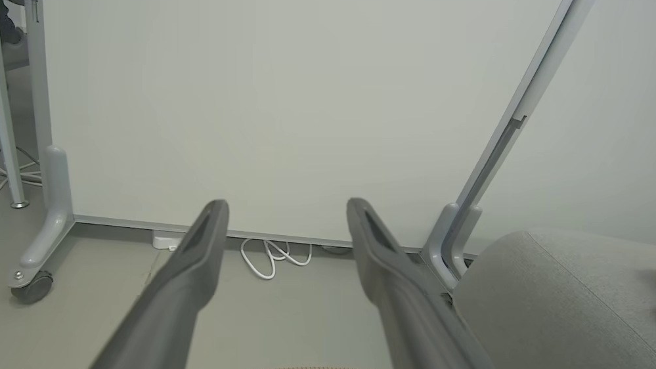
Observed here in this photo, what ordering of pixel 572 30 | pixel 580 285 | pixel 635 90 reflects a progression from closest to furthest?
pixel 580 285 → pixel 572 30 → pixel 635 90

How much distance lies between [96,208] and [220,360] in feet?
1.439

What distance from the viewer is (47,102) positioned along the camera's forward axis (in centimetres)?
55.2

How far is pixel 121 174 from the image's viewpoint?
654 millimetres

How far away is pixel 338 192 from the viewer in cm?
79.9

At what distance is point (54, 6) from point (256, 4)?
34.5 cm

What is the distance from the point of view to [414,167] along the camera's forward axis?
2.663ft

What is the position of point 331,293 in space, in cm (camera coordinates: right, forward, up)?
(1.0, 81.3, -27.5)

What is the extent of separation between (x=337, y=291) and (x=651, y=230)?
1106 millimetres

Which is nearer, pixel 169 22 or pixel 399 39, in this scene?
pixel 169 22

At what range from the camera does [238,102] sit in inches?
25.09

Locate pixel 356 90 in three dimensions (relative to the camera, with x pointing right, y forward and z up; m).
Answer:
(0.059, 0.681, 0.199)

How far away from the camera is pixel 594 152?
0.903 m

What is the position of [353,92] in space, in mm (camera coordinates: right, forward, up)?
(54, 683, 194)

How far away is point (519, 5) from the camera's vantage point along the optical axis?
671 millimetres

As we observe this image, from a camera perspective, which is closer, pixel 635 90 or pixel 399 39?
pixel 399 39

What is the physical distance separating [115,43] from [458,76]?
0.688 metres

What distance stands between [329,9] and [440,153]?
16.91 inches

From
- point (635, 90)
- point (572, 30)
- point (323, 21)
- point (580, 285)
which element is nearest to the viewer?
point (580, 285)

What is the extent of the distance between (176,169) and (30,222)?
0.427m

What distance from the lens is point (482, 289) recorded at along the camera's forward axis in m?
0.661

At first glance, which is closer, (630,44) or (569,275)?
(569,275)

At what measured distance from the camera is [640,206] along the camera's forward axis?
1047 mm
